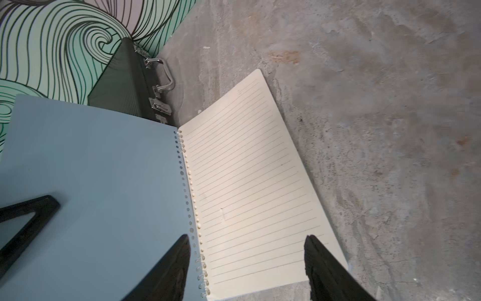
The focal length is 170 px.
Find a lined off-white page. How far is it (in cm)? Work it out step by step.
Pixel: (258, 209)
Edges: (201, 112), (279, 285)
Apparent size = √((279 - 201)² + (285 - 112)²) = 190 px
True size ≈ 26.6 cm
Distance = focal length · true size / apparent size = 170 · 26.6 / 190 = 23.8 cm
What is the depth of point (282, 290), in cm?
19.0
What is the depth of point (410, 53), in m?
0.179
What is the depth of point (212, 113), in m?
0.299
